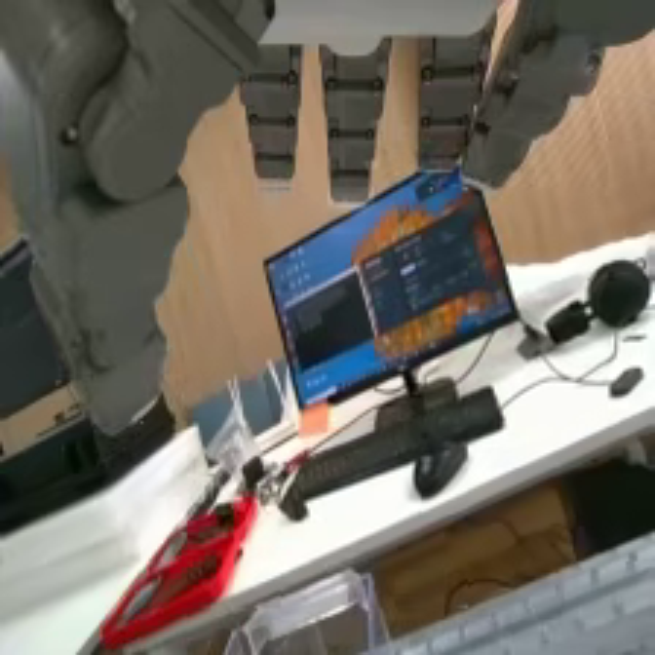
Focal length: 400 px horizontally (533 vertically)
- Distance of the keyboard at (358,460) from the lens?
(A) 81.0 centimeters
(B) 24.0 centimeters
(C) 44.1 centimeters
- (A)
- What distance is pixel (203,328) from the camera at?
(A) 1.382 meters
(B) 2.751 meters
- (B)
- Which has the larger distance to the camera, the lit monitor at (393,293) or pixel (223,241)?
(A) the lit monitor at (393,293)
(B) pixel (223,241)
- (B)
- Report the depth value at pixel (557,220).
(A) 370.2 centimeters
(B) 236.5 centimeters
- (B)
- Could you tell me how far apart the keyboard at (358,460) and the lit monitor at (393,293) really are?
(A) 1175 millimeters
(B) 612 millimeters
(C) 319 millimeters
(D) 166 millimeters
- (C)
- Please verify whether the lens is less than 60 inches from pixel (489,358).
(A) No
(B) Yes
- (B)
